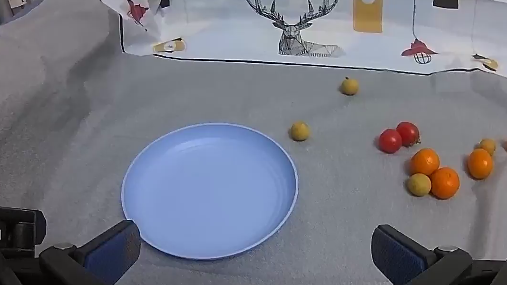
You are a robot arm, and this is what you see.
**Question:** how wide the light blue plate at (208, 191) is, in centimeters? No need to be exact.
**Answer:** It measures about 19 centimeters.

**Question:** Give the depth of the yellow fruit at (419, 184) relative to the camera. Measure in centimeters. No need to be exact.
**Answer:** Estimated at 38 centimeters.

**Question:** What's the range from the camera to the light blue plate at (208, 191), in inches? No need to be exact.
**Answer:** Roughly 16 inches from the viewpoint.

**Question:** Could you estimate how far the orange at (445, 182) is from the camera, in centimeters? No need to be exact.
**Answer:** I'd estimate 37 centimeters.

